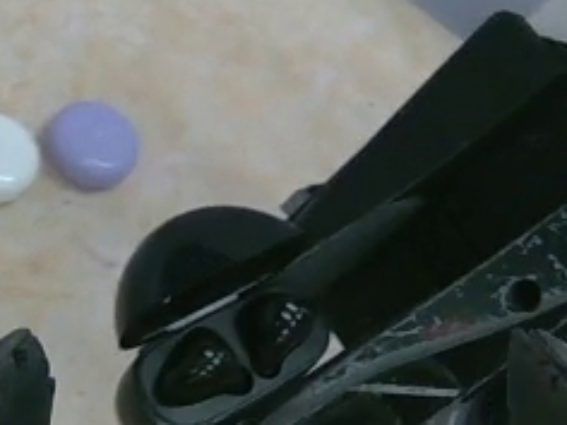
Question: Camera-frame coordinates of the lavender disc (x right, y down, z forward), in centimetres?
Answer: (-9.7, -4.7, 49.3)

